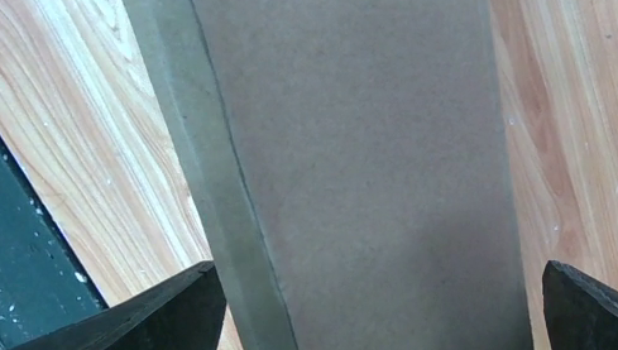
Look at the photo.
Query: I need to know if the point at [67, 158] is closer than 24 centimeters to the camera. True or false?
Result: False
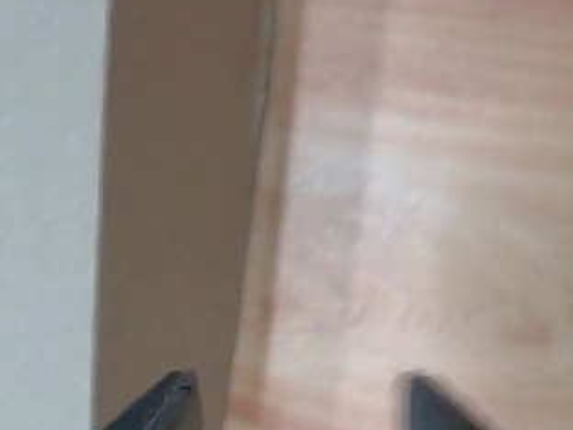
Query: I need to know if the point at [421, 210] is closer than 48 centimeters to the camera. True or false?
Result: True
